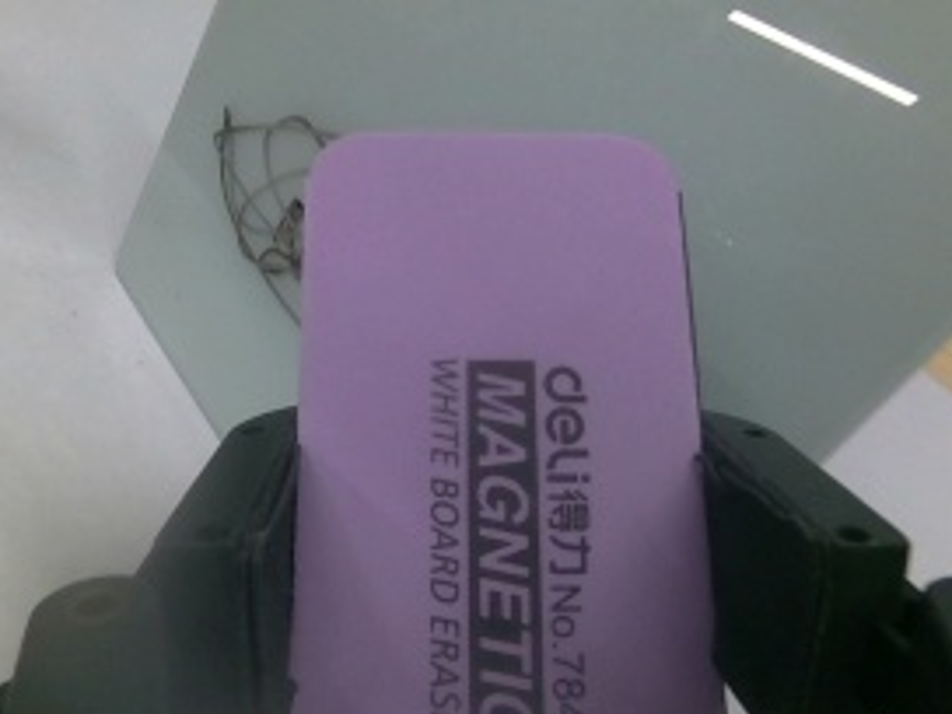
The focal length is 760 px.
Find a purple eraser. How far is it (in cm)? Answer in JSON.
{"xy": [512, 708], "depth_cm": 8.1}
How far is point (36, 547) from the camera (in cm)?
19.5
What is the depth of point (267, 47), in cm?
21.6
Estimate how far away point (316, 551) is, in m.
0.085
